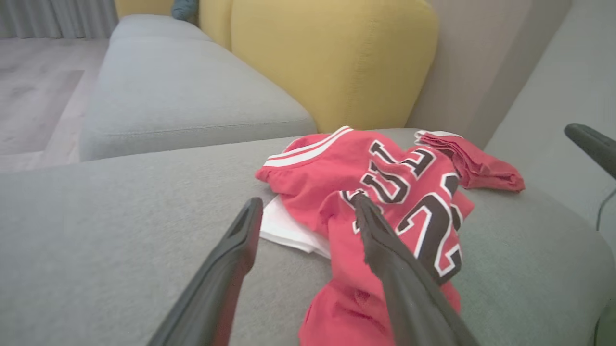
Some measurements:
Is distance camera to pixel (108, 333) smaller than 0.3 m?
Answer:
Yes
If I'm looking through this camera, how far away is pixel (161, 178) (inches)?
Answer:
11.8 in
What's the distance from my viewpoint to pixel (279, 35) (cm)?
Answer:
86.9 cm
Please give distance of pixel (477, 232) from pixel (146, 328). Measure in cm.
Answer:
38.4 cm
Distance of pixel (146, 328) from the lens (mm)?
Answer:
165 mm
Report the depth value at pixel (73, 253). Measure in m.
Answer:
0.198 m
